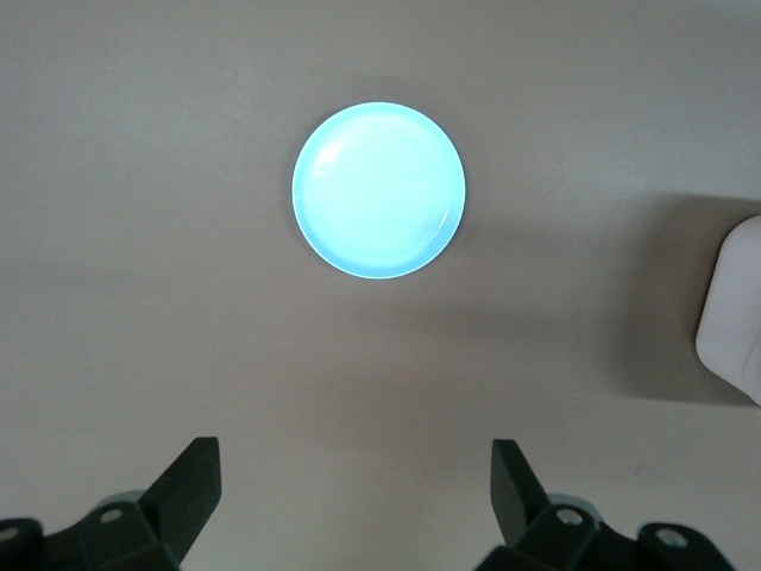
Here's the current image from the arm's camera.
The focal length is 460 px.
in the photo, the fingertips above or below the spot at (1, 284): below
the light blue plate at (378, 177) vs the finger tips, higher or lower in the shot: higher
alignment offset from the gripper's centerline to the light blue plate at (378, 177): right: 4 millimeters, up: 155 millimeters
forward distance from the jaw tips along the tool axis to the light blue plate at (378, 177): 351 millimeters
